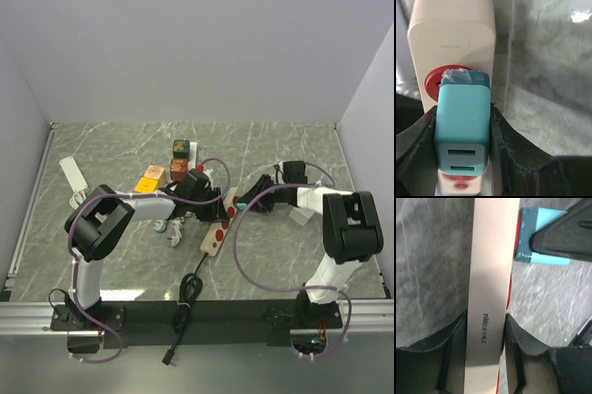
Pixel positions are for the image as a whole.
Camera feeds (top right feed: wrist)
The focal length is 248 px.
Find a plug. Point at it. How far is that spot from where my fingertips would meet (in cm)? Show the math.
Where the fingertips would meet: pixel (464, 111), depth ≈ 14.9 cm
Plug: pixel (462, 113), depth ≈ 12.0 cm
Forward = object depth - fingertip depth = 12.0 - 14.9 = -2.9 cm
Right of the fingertips ≈ 0.0 cm
Down from the fingertips ≈ -0.3 cm
Total distance = sqrt(forward^2 + right^2 + down^2) = sqrt((-2.9)^2 + 0.0^2 + (-0.3)^2) = 2.9 cm
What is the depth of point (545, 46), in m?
0.129
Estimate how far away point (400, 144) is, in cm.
8.7
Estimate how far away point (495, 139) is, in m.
0.094
